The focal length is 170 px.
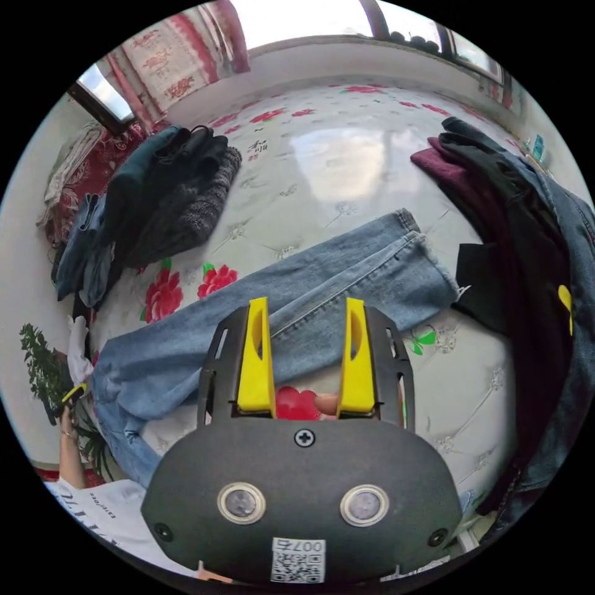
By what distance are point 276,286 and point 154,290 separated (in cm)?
30.4

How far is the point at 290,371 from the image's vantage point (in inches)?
7.60

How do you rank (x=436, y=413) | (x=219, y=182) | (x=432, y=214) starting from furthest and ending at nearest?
(x=219, y=182) → (x=432, y=214) → (x=436, y=413)

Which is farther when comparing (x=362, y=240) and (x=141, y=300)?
(x=141, y=300)

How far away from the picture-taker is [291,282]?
220mm

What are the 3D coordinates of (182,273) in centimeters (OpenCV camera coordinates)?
(-22.1, -5.8, 29.7)

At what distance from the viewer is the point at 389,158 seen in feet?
0.82

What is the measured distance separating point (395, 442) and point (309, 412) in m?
0.17

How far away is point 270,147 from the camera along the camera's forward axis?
0.35m

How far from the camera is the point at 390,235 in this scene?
205mm

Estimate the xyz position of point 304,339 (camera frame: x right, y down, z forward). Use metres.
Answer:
(0.009, 0.041, 0.196)

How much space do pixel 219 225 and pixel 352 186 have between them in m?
0.26

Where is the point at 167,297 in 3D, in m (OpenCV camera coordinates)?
(-0.259, -0.013, 0.296)

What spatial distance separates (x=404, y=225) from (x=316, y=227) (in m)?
0.13

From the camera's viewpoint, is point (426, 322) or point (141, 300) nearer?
point (426, 322)

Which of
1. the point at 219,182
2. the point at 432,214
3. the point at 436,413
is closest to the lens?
the point at 436,413

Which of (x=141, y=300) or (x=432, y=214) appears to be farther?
(x=141, y=300)

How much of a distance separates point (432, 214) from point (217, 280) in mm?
357

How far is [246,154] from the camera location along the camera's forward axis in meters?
0.37

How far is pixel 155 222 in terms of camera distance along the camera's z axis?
0.824 feet

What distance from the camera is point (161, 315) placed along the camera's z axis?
0.29 m

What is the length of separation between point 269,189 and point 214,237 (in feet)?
0.46

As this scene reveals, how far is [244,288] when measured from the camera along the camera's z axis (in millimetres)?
233
